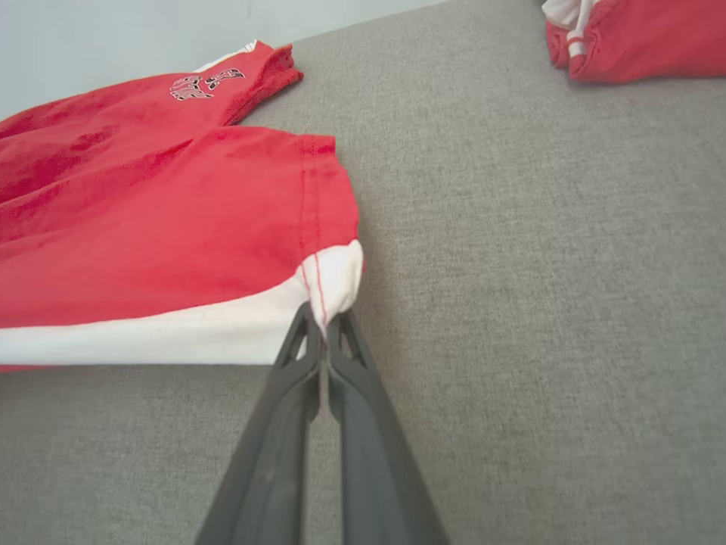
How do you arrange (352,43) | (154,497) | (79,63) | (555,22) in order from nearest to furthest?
(154,497) → (555,22) → (352,43) → (79,63)

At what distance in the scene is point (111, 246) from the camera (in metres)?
0.19

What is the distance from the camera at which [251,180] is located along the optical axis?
20.2cm

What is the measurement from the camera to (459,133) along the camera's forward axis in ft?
0.70

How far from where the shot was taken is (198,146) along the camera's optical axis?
229mm

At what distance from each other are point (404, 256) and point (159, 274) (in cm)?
11.5

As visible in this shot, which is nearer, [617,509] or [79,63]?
[617,509]

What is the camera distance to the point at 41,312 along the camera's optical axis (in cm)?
16.3

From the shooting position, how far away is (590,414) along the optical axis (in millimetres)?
126

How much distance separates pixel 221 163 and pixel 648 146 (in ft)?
0.72

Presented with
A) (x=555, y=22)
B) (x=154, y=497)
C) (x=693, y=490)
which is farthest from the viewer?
(x=555, y=22)

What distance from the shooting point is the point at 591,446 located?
0.396 ft

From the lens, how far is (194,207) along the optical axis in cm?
19.8

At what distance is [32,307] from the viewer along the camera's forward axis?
164 mm

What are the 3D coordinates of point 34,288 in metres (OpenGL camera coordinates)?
(-0.167, -0.007, -0.173)

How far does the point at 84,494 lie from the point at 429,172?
8.77 inches

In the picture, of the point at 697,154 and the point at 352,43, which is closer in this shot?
the point at 697,154

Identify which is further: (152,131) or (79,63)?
(79,63)

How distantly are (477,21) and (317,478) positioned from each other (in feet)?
1.11

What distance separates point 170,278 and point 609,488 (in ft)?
0.61

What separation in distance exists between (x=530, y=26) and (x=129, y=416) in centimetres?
35.1

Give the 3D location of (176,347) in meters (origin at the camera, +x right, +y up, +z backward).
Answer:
(-0.077, -0.031, -0.145)

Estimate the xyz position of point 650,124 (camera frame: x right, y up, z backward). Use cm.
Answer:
(14.1, 7.3, -19.2)
